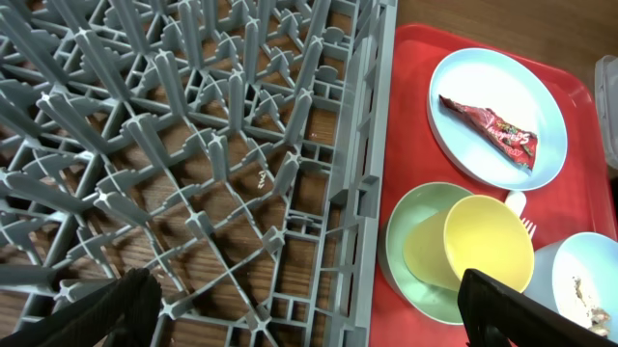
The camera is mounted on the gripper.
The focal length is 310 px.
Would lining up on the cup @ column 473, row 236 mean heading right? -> yep
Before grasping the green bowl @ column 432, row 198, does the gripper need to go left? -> nope
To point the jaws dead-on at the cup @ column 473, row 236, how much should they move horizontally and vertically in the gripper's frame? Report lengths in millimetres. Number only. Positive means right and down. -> (144, 96)
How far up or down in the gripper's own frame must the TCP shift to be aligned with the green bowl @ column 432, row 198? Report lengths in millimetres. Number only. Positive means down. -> 80
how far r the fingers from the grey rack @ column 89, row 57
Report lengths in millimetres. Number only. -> 238
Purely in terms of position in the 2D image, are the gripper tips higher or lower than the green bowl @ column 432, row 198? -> lower
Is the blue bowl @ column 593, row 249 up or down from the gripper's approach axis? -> down
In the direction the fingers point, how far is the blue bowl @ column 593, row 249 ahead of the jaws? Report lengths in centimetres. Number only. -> 18.5
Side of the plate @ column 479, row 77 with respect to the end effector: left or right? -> right
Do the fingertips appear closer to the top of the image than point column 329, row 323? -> yep
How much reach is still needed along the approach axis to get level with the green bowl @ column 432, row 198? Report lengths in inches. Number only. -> 7.5
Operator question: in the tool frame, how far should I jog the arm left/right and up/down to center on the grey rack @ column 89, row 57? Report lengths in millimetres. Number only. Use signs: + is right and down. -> (-160, -50)
